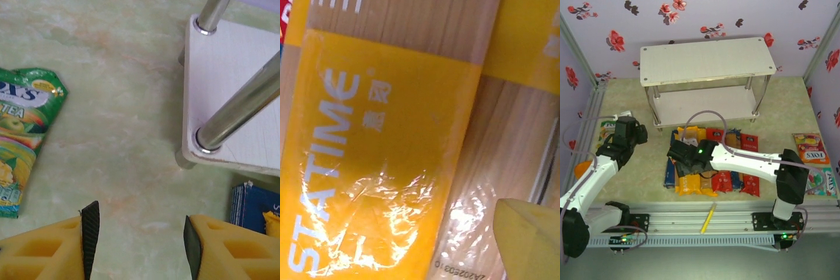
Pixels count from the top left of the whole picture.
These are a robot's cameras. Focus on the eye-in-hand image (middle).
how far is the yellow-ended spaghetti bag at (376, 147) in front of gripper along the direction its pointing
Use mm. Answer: That'd be 38 mm.
